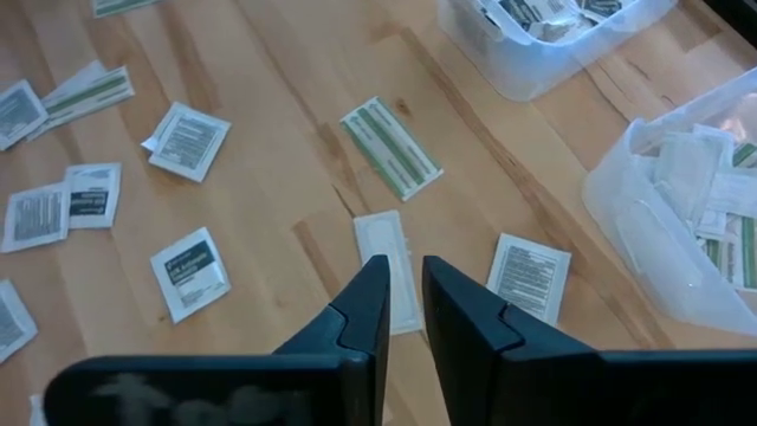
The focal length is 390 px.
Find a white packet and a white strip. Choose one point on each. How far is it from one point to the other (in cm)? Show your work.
White packet: at (92, 179), depth ≈ 32.0 cm
White strip: at (380, 234), depth ≈ 29.2 cm
Offset in the image plane ≈ 24.6 cm
Depth offset = 32.0 − 29.2 = 2.8 cm
Distance = √(offset in the image plane² + depth offset²) = √(24.6² + 2.8²) = 24.8 cm
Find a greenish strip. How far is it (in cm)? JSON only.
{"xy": [363, 113], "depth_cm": 32.2}
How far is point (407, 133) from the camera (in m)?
0.313
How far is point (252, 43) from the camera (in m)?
0.350
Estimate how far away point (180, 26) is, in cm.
36.2
